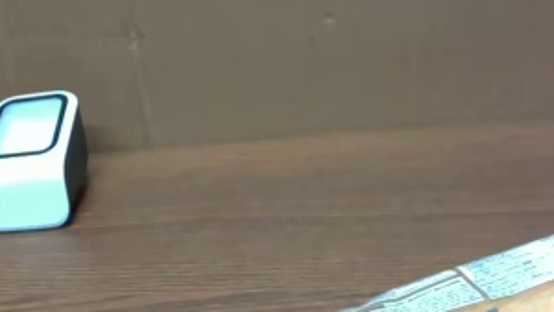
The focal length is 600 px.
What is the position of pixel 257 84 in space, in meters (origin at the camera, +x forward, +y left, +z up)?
(0.612, 0.022, 0.072)

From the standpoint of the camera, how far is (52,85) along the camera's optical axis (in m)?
0.617

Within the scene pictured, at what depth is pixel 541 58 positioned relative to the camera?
600mm

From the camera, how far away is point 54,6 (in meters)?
0.582

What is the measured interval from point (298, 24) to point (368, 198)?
18.5 centimetres

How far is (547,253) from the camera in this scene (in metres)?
0.362

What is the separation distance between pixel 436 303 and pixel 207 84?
1.165 ft

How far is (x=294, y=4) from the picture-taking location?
58.0cm

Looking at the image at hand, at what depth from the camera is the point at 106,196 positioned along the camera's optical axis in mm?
545

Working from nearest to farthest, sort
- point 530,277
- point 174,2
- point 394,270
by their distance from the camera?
1. point 530,277
2. point 394,270
3. point 174,2

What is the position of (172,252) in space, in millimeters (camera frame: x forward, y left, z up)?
(455, 81, -74)

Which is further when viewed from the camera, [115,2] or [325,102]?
[325,102]

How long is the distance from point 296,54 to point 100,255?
275 mm

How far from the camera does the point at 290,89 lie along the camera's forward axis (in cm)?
61.5

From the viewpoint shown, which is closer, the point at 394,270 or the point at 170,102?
the point at 394,270

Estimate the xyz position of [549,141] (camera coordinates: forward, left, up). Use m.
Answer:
(0.573, -0.227, 0.012)

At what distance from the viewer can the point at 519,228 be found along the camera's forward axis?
457 millimetres

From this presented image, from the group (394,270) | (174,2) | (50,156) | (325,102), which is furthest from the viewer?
(325,102)

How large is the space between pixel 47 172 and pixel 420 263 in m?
0.295

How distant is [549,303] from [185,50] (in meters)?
0.393

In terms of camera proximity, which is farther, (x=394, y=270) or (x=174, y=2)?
(x=174, y=2)

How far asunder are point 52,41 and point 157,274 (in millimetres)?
304

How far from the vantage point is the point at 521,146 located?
571 millimetres
